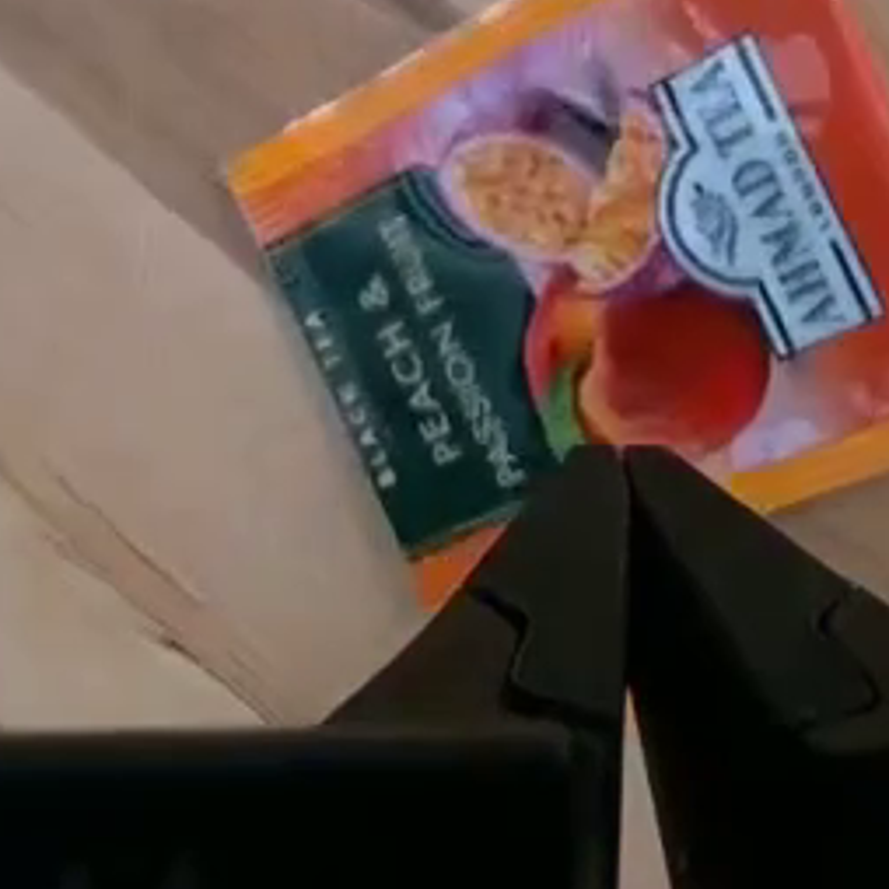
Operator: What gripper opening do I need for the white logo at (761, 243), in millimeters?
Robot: The real-world width of the white logo at (761, 243) is close to 18 mm.
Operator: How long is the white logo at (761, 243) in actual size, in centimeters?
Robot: Based on the photo, the length of the white logo at (761, 243) is estimated at 3.3 cm.
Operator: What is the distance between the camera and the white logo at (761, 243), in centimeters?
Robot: The camera is separated from the white logo at (761, 243) by 12.5 cm.
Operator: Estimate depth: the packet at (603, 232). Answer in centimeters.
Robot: The distance from the camera to the packet at (603, 232) is 13.1 cm.
